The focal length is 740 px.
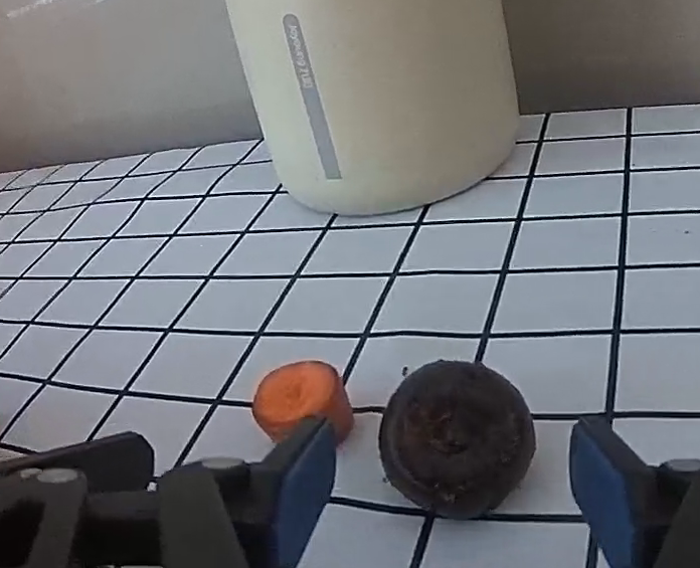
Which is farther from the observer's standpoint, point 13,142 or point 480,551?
point 13,142

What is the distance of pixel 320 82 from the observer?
31.9cm

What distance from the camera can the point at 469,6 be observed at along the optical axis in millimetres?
316

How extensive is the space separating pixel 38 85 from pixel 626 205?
483mm

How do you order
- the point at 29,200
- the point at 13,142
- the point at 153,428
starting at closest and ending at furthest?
the point at 153,428 < the point at 29,200 < the point at 13,142

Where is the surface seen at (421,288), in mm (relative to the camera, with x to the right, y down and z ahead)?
(29, 2, 298)

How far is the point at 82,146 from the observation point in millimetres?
590

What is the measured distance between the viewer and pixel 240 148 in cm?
47.9

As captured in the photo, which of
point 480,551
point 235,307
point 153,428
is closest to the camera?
point 480,551

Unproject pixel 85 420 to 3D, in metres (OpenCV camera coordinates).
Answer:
(-0.106, 0.054, 0.283)

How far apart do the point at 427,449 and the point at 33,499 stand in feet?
0.414

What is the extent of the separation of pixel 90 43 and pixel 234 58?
0.430 feet

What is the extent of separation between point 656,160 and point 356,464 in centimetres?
21.1

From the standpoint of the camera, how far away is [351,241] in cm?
34.4

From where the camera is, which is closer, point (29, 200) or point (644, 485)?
point (644, 485)

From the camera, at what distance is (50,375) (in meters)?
0.316

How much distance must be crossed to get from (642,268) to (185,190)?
0.279 metres

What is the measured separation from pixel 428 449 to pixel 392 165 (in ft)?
0.566

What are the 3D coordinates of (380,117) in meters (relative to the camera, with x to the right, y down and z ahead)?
(0.013, -0.073, 0.325)

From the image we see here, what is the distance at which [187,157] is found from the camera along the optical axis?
0.494 m

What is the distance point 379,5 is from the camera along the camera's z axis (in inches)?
11.83

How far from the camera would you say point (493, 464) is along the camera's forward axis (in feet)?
0.621

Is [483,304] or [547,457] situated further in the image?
[483,304]
